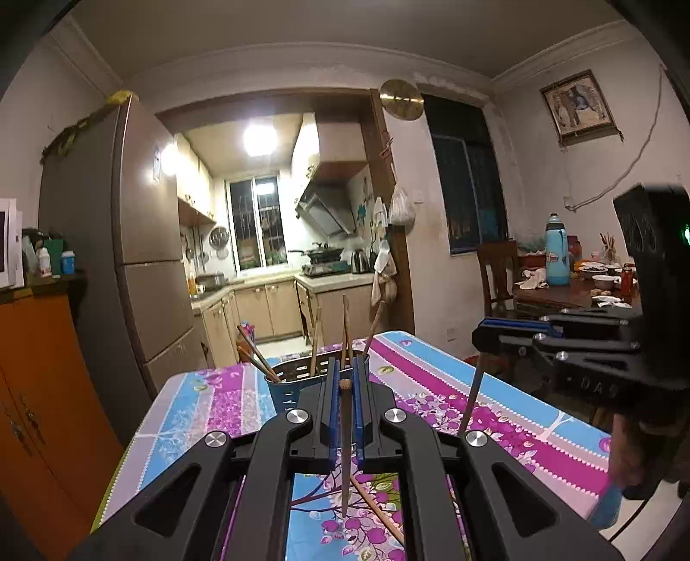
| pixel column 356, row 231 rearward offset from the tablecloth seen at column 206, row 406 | 6.3 ft |
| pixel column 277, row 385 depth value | 1.1 ft |
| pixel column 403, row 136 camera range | 5.1 ft |
